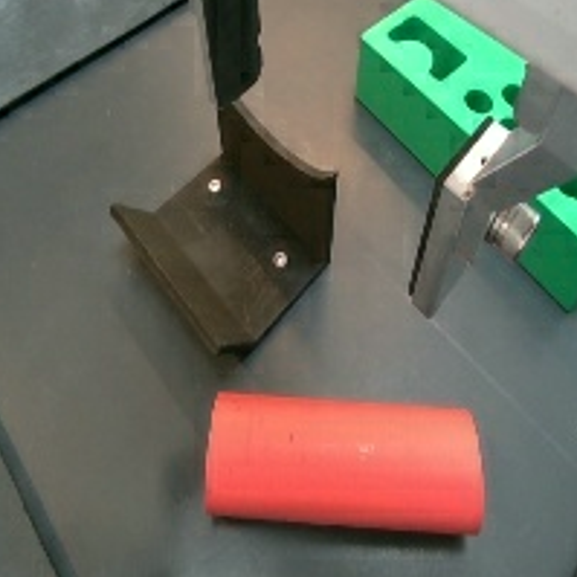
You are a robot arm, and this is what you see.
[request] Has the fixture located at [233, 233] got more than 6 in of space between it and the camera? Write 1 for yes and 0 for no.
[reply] 1
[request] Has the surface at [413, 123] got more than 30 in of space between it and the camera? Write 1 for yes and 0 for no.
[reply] 0
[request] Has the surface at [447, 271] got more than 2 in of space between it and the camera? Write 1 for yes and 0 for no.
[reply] 1
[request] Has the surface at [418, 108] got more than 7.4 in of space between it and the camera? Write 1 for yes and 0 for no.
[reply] 1
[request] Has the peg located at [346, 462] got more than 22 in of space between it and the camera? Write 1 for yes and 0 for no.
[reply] 0
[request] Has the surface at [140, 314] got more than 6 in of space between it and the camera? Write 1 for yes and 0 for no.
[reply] 1
